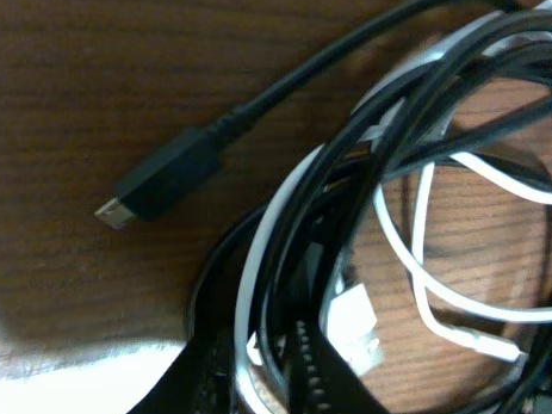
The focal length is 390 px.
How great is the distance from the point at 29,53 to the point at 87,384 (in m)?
0.076

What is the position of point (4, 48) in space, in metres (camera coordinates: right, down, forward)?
(-0.050, -0.029, 0.069)

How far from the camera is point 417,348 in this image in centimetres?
12.4

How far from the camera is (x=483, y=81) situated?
9.0 centimetres

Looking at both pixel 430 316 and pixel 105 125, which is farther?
pixel 430 316

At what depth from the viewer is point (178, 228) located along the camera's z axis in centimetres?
8.9

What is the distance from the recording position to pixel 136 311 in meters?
0.091

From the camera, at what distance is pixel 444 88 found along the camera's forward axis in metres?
0.086

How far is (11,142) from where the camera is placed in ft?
0.240

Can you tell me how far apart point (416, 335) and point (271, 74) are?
9.0cm

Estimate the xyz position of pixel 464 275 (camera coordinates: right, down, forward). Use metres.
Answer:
(0.058, 0.021, 0.121)

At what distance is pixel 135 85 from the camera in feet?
0.256

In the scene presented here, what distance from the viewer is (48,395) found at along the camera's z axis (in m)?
0.089

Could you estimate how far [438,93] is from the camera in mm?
84

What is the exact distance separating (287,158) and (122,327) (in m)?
0.057

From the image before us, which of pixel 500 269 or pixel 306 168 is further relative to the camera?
pixel 500 269

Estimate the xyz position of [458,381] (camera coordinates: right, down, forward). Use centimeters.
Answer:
(6.2, 5.9, 13.4)

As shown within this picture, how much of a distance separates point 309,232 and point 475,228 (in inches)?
2.32

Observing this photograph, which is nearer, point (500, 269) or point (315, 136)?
point (315, 136)

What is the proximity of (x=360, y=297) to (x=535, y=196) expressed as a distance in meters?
0.057

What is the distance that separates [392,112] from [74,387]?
99mm
